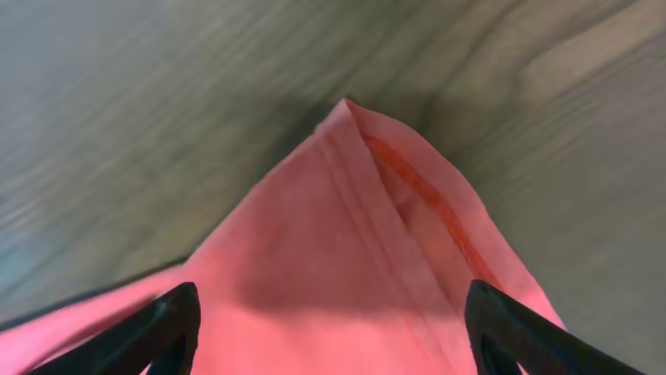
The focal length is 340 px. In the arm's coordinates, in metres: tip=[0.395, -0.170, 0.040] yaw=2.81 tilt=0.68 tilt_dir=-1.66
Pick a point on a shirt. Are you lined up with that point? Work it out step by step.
Shirt: at (343, 240)
Spot straight below the gripper: (351, 295)
Offset right in the image ≈ -0.002 m
Offset up in the image ≈ 0.022 m
Image right, in the arm's axes = (cos(yaw), sin(yaw)) = (cos(2.81), sin(2.81)) = (-0.946, 0.326)
Image up, in the arm's axes = (-sin(yaw), cos(yaw)) = (-0.326, -0.946)
Move = offset right × image right + offset up × image up = -0.002 × (-0.946, 0.326) + 0.022 × (-0.326, -0.946) = (-0.005, -0.021) m
Goal = tip + move = (0.395, -0.170) + (-0.005, -0.021) = (0.390, -0.191) m
Length of the move = √((-0.005)² + (-0.021)²) = 0.022 m
Lined up (within 0.02 m)? 0.022 ≥ 0.02, so no
